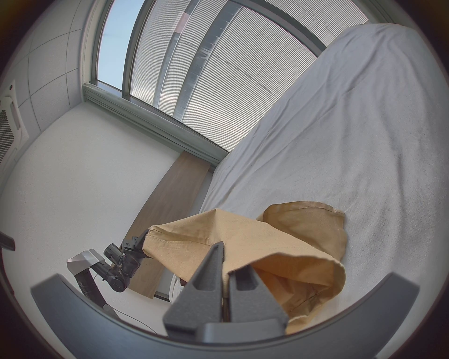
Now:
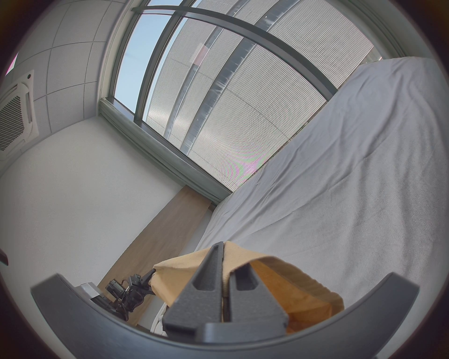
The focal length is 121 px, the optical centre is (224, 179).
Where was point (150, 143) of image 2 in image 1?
[142, 114]
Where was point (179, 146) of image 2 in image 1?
[172, 113]
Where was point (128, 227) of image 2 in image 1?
[133, 198]
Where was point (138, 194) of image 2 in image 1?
[138, 166]
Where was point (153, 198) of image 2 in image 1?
[153, 167]
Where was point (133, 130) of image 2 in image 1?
[123, 106]
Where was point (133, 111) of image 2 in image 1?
[120, 88]
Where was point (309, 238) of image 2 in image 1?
[305, 157]
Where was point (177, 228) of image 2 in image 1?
[181, 191]
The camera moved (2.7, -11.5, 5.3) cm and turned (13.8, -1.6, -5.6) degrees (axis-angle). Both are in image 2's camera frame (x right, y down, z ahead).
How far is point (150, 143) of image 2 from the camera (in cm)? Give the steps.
Match in image 1: (142, 114)
Lens distortion: too large to triangulate
Depth by eye ≈ 126.4 cm
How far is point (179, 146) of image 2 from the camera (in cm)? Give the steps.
Match in image 1: (172, 113)
Lens distortion: too large to triangulate
Depth by eye ≈ 140.9 cm
